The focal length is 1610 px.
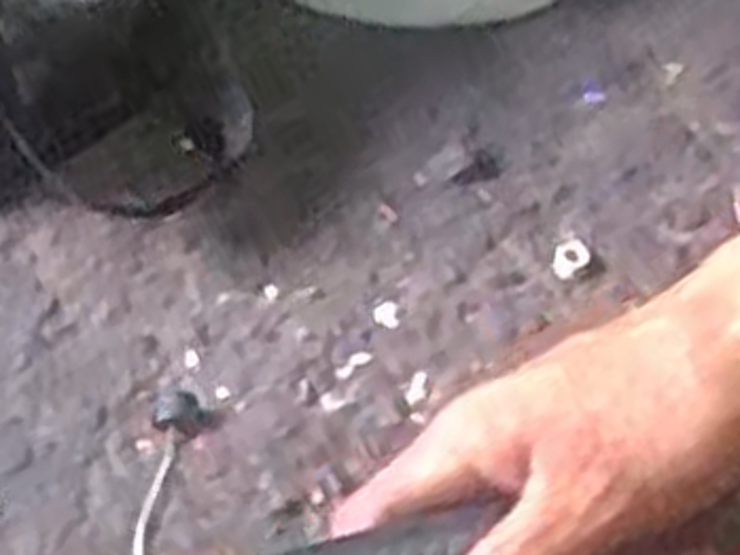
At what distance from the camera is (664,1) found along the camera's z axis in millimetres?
1060

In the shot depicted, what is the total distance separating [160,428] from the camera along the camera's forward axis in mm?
795

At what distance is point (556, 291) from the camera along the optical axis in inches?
34.31

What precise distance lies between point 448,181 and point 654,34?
0.194 m

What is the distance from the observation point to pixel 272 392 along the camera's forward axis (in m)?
0.814

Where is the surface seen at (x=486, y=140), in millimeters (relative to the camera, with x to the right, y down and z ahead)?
(68, -80, 949)

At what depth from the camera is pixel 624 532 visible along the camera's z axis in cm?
40.0

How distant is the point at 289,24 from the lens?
981mm

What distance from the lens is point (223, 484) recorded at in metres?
0.770

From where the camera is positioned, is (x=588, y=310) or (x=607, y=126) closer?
(x=588, y=310)

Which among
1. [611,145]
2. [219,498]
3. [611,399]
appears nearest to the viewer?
[611,399]

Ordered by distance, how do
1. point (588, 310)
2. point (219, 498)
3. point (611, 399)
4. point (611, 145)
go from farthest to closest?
point (611, 145), point (588, 310), point (219, 498), point (611, 399)

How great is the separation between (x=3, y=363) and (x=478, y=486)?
451mm

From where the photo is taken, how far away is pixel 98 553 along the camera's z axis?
2.441 ft

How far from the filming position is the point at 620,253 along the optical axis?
89.0cm

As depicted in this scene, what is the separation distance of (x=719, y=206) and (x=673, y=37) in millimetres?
157

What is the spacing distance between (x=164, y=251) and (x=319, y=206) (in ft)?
0.311

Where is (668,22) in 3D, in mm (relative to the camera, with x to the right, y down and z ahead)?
(190, -164, 1040)

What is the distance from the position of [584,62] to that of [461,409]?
60.7 centimetres

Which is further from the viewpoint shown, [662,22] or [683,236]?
[662,22]

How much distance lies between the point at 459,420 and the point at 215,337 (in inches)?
16.58

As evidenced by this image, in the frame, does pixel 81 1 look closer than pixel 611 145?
Yes

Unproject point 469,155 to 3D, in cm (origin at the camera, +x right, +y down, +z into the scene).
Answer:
(5.8, -7.1, 94.1)
